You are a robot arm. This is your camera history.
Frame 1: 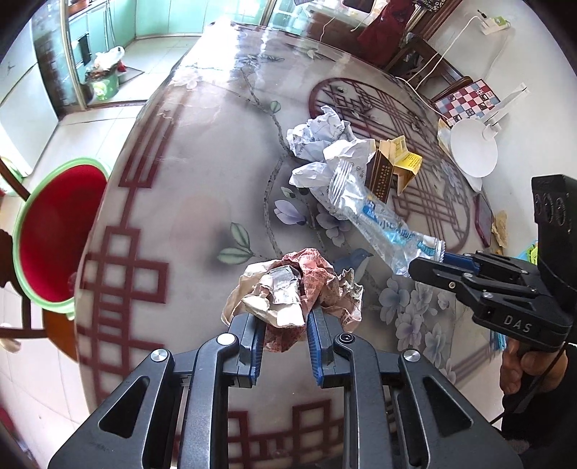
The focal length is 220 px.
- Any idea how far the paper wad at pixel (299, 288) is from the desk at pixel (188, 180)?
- 16.5 cm
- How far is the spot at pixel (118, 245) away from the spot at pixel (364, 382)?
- 20.9 cm
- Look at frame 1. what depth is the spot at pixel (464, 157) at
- 40.6 cm
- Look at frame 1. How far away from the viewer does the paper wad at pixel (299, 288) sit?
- 10.4 cm
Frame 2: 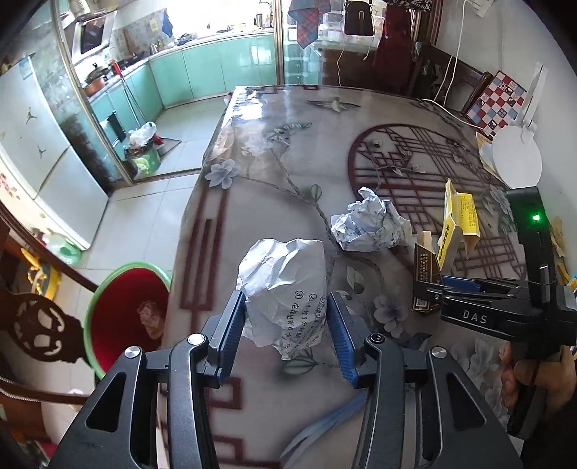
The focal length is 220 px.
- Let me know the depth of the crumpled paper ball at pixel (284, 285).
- 10.3 cm
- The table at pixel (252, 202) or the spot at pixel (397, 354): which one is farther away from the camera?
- the table at pixel (252, 202)
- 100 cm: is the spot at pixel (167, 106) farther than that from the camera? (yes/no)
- yes
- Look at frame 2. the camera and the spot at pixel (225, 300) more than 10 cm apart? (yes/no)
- yes
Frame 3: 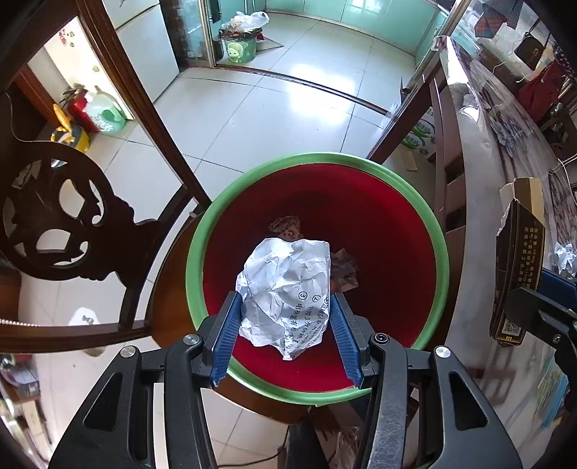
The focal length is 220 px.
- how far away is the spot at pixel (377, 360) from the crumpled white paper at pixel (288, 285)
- 5.2 cm
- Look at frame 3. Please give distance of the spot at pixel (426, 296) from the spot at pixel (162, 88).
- 159.2 cm
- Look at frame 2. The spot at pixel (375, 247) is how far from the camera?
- 22.2 cm
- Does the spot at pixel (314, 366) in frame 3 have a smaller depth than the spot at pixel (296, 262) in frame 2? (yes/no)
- no
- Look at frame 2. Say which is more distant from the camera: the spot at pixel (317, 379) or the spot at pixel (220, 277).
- the spot at pixel (220, 277)
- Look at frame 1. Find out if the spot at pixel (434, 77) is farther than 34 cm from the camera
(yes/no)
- yes
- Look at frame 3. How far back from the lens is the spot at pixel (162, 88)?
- 101.0 cm
